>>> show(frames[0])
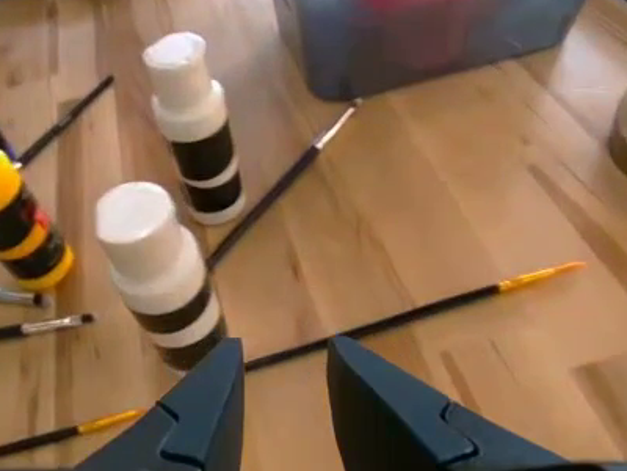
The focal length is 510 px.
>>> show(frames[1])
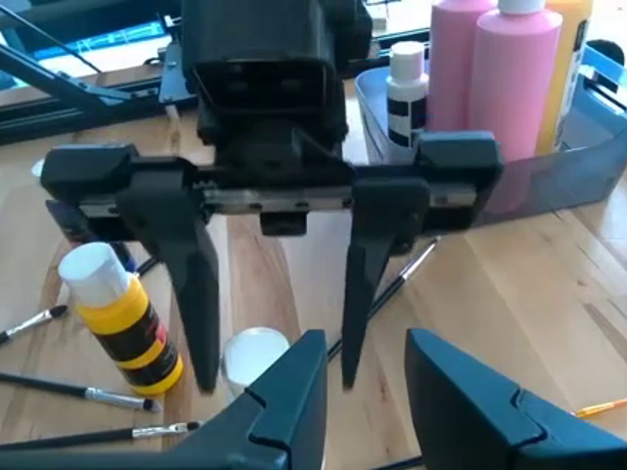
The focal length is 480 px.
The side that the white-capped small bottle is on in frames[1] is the right.
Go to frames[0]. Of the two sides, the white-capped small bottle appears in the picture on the left.
